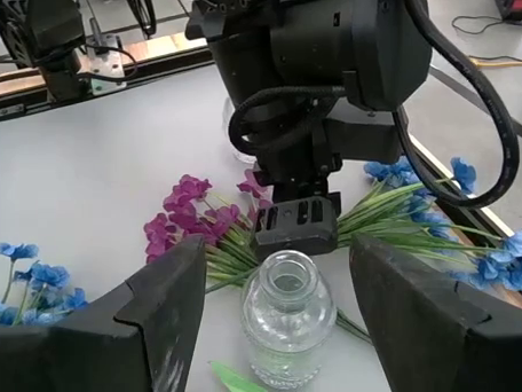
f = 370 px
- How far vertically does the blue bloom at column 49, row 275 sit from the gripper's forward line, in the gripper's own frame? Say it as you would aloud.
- One hundred thirty-three millimetres down.
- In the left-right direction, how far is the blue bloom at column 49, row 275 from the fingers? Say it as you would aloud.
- One hundred eighty-four millimetres to the left.
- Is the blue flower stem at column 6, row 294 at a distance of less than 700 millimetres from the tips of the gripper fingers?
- Yes.
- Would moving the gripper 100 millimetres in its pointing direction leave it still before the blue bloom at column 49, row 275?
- Yes.
